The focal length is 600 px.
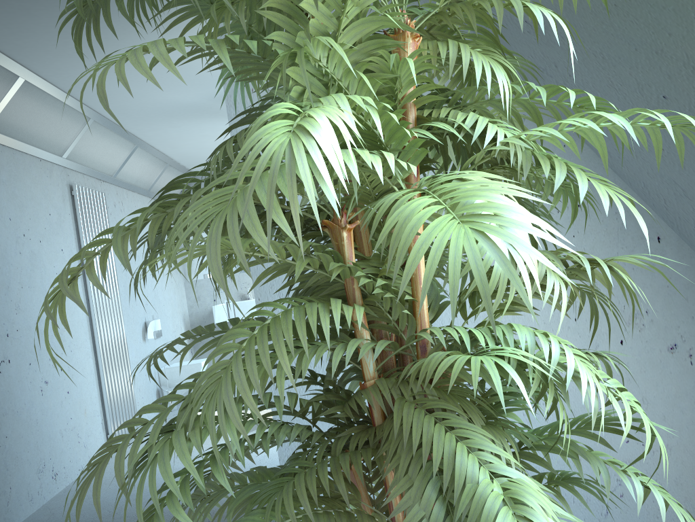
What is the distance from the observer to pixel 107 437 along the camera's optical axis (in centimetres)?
205

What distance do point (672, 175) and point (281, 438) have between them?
1478 mm

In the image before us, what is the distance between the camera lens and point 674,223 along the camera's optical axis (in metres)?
2.00

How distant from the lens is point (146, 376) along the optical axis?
2049 millimetres

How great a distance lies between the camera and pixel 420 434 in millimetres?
784

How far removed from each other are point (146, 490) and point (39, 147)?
1225 mm

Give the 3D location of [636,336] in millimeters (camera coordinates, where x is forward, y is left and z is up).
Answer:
(2045, -981, -255)

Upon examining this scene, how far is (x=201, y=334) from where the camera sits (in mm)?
1033

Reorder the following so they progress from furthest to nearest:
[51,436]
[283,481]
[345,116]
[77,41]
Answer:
[51,436] → [77,41] → [283,481] → [345,116]

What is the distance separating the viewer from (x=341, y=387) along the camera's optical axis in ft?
3.47

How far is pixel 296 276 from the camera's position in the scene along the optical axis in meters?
0.80

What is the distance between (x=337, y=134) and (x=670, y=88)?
42.9 inches

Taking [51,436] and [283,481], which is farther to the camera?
[51,436]

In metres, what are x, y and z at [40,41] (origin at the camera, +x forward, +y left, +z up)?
(2.06, 1.05, 0.75)

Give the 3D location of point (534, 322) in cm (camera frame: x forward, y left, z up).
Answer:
(204, -63, -21)

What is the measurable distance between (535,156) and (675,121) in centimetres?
21

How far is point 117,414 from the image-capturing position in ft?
6.72

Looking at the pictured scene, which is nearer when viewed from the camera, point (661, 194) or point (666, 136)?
point (666, 136)

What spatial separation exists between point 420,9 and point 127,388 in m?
1.60

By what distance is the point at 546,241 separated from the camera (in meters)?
2.05

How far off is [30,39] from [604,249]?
208 centimetres

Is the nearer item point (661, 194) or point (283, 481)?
point (283, 481)

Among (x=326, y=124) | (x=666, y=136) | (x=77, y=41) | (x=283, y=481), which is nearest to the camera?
(x=326, y=124)
